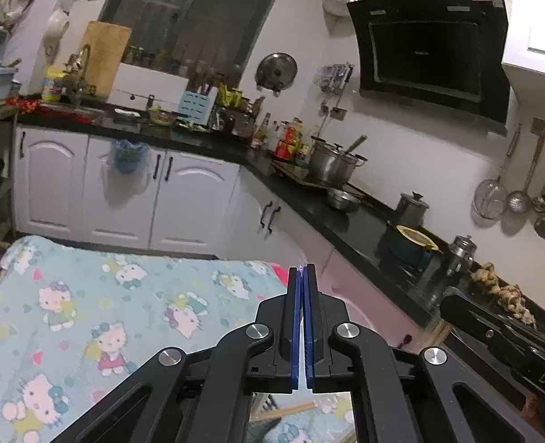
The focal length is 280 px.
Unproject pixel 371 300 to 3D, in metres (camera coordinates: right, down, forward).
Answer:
(0.260, 0.212, 0.686)

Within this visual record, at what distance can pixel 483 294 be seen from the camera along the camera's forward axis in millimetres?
698

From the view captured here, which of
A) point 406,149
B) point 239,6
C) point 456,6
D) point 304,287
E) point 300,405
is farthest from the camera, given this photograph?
point 239,6

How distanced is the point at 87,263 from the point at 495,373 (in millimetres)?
918

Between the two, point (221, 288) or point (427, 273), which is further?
point (427, 273)

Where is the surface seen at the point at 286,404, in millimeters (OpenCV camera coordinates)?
(16, 321, 411)

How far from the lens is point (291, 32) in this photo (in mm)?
1694

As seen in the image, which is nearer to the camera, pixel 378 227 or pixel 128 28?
pixel 378 227

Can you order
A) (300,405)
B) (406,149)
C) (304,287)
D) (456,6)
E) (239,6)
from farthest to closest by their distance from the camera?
(239,6), (406,149), (456,6), (300,405), (304,287)

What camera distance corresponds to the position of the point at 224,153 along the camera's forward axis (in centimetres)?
139.9

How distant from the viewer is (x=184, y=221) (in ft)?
4.879

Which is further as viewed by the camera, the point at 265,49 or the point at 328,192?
the point at 265,49

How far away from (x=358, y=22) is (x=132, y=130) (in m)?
1.288

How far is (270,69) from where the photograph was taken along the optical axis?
1752 millimetres

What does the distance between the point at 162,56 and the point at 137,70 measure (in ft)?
0.649

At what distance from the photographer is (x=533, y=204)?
668 mm

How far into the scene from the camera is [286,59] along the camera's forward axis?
1734 millimetres

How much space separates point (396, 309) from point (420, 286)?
0.300 feet

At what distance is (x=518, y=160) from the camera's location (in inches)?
28.83

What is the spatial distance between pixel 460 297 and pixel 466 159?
3.657ft

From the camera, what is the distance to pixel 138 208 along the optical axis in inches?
52.58

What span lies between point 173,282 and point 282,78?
1696mm

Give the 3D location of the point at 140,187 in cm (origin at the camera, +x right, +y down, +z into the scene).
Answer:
(-67.0, -16.7, 128.0)
